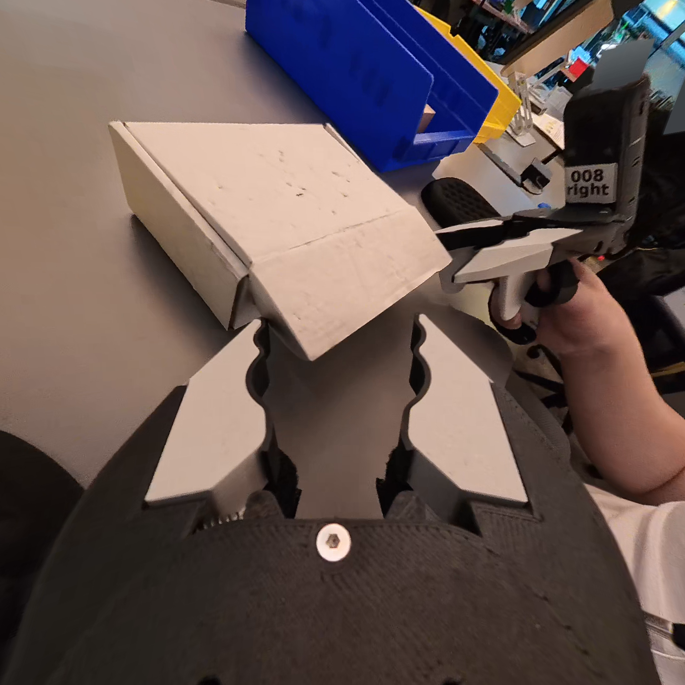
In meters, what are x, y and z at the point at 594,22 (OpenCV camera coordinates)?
(0.700, -0.887, 0.797)

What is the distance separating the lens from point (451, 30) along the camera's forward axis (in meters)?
3.42

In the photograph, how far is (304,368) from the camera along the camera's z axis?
18.5cm

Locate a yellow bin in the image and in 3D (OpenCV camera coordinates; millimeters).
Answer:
(505, 107), at (389, -559, 684)

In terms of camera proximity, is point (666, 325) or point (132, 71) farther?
point (666, 325)

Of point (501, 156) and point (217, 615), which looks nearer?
point (217, 615)

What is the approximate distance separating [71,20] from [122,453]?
38.3cm

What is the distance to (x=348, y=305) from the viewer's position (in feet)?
0.49

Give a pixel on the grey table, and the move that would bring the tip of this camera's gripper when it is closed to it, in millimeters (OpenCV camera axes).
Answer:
[74, 111], offset (-185, -145, 46)

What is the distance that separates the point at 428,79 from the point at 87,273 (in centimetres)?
32.0

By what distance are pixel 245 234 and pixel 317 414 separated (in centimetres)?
10.7

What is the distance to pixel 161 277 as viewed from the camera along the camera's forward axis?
6.75 inches

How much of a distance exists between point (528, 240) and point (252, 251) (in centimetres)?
17.6

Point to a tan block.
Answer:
[426, 116]

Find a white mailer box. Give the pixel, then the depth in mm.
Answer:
(259,185), 158 mm

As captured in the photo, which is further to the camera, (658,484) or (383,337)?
(658,484)

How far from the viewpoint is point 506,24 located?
387.3 cm

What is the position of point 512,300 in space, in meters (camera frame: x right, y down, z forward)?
(0.122, -0.030, 0.207)

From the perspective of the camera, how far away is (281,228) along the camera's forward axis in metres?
0.15

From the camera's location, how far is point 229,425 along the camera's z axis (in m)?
0.08

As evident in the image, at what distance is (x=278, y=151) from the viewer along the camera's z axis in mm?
181

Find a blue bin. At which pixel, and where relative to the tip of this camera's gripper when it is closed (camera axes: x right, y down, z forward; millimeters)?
(370, 74), offset (30, -264, 146)
